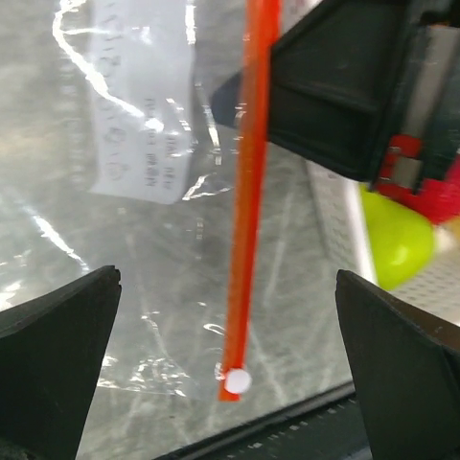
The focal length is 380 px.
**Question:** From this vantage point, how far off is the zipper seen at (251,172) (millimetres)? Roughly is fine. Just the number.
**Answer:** 156

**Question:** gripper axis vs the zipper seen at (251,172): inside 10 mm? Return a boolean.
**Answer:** false

